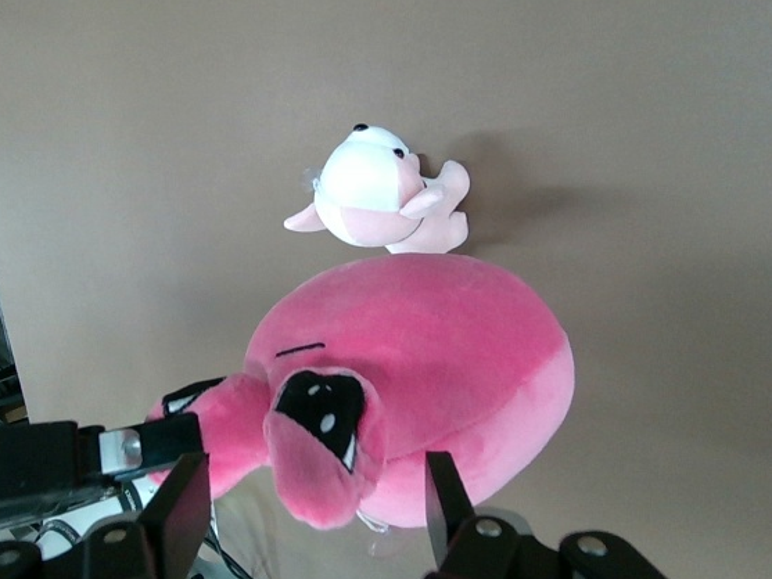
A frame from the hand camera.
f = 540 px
Q: If the toy near [433, 359] tows the ear near [312, 475] behind it, which way is the pair heading in the image, right or left?
A: right
Q: If a horizontal line sweeps up the photo from its bottom edge, which would it touch first, the ear near [312, 475] or the toy near [433, 359]?
A: the ear
Q: If the wrist camera were aimed at the ear near [312, 475], which way should it pan to aim at the toy near [433, 359], left or right?
A: right
Q: In a y-up frame laid over the photo, is the y component of the offset vector from the ear near [312, 475] toward the toy near [433, 359] positive or negative?
A: positive
